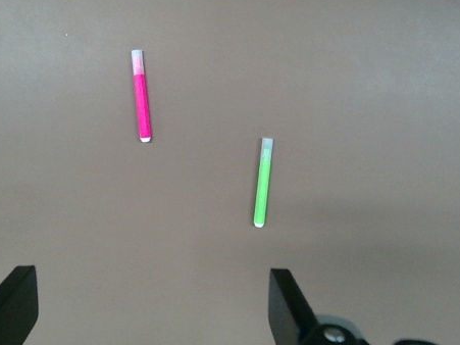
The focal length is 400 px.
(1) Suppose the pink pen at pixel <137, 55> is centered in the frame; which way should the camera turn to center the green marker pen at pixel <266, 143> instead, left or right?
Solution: Right.
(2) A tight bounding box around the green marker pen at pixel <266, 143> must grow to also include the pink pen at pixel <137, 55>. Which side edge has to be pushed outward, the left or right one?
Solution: Left.
